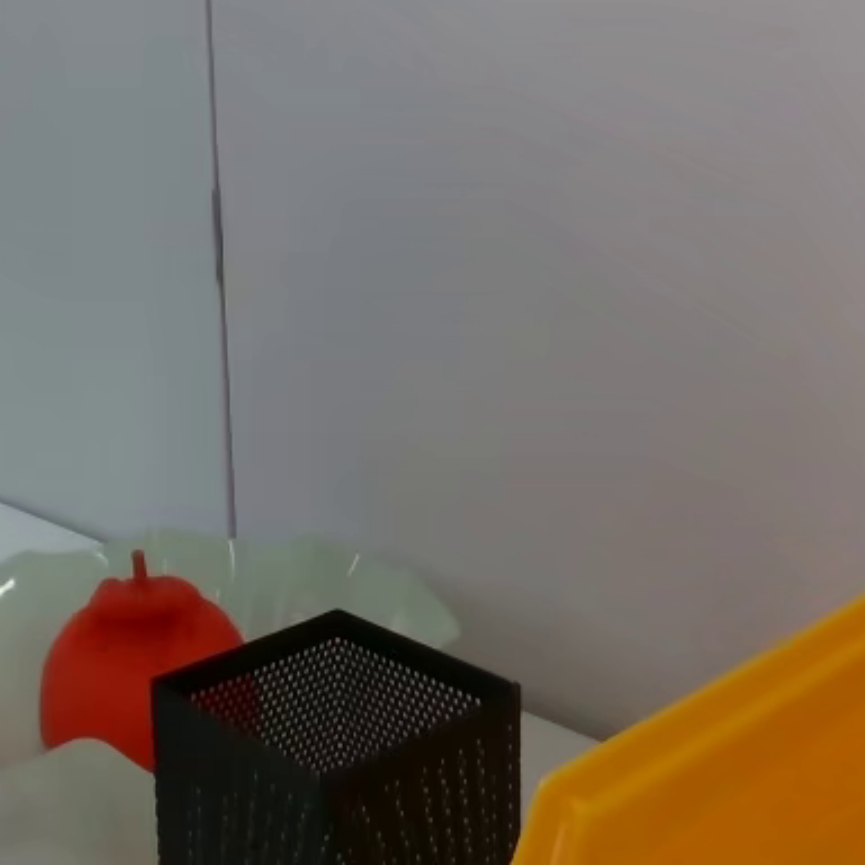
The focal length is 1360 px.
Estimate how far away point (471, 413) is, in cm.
58.3
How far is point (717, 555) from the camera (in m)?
0.508
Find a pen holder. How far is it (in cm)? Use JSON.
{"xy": [334, 742], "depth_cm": 40.7}
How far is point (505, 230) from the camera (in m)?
0.552
